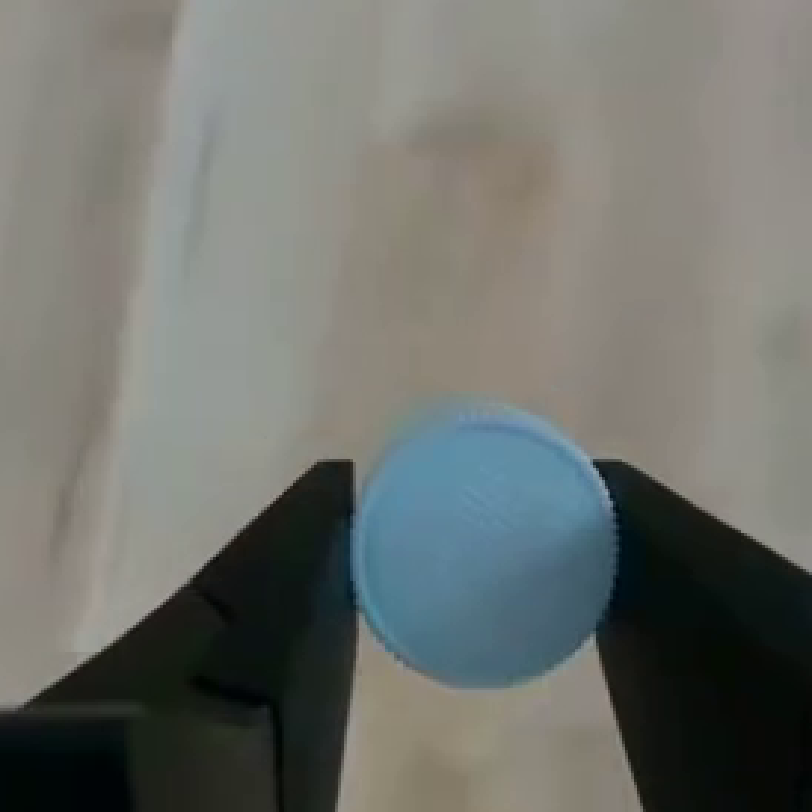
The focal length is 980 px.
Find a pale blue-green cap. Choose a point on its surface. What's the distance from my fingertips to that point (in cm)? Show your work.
Where the fingertips would meet: pixel (489, 523), depth ≈ 10.9 cm
Pale blue-green cap: pixel (481, 543), depth ≈ 9.1 cm
Forward = object depth - fingertip depth = 9.1 - 10.9 = -1.8 cm
Right of the fingertips ≈ -0.2 cm
Down from the fingertips ≈ -0.1 cm
Total distance = sqrt(forward^2 + right^2 + down^2) = sqrt((-1.8)^2 + (-0.2)^2 + (-0.1)^2) = 1.8 cm
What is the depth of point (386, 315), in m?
0.214
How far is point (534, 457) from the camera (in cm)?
9.2
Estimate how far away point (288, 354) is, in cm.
21.3
